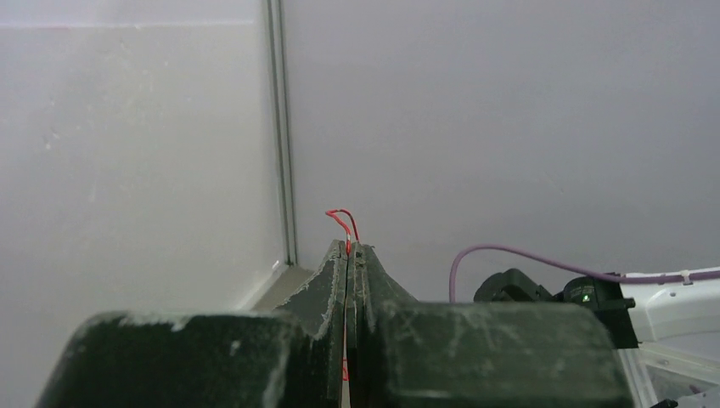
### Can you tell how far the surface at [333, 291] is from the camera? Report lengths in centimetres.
approx. 9.2 cm

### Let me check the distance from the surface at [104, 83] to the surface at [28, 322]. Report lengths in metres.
approx. 0.304 m

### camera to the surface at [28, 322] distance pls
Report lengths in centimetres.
approx. 43.4 cm

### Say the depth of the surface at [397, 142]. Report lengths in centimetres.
approx. 76.8 cm

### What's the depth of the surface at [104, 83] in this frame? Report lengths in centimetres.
approx. 46.2 cm

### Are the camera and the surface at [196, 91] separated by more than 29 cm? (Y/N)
Y

